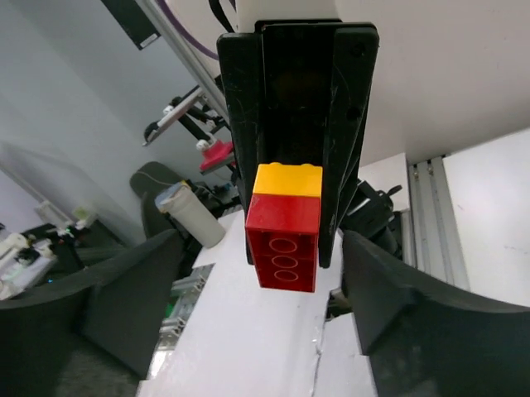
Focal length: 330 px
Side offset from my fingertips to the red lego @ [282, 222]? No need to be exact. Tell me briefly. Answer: 10 mm to the right.
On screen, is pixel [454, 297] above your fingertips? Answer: No.
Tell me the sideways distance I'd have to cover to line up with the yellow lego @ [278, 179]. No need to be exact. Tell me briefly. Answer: 9 mm to the right.
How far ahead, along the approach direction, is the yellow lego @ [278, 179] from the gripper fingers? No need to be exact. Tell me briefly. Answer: Something like 23 mm.
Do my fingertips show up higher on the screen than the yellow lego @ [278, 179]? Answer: No.
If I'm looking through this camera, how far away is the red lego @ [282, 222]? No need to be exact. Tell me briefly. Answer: About 138 mm.
